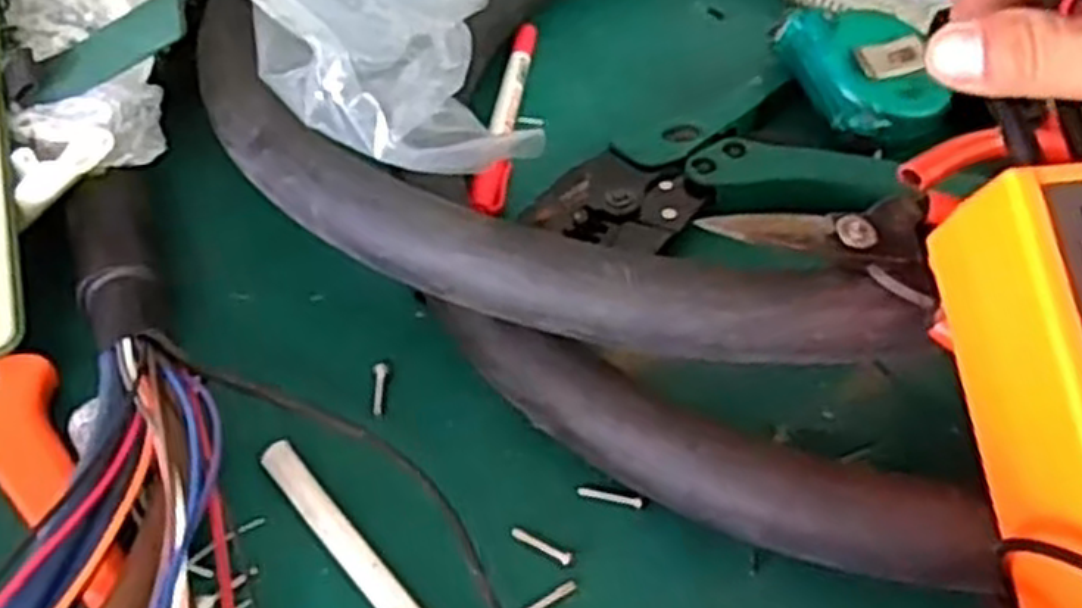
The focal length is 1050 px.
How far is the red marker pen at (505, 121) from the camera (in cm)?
49.1
